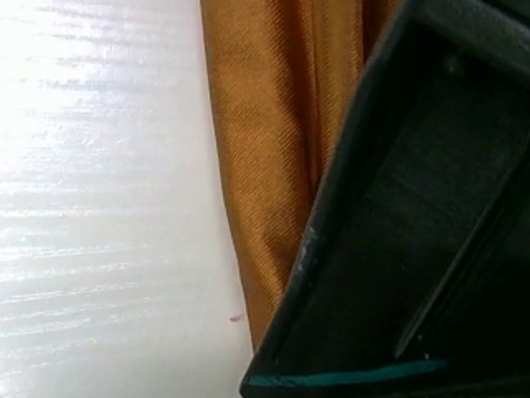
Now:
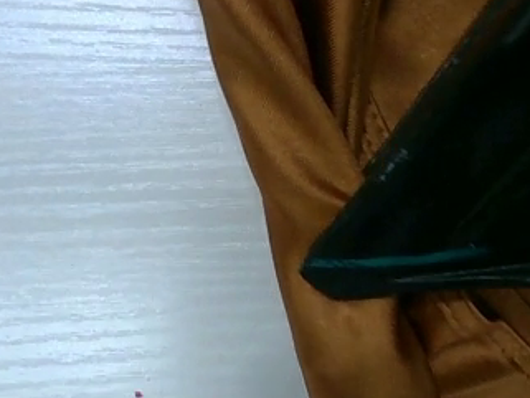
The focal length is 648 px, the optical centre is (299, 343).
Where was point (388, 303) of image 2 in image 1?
moved
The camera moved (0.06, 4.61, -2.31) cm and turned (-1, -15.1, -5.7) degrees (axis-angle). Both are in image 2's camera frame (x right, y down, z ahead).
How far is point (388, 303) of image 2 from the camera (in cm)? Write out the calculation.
In image 1: it moved, so can't triangulate
Estimated depth ≈ 16.2 cm
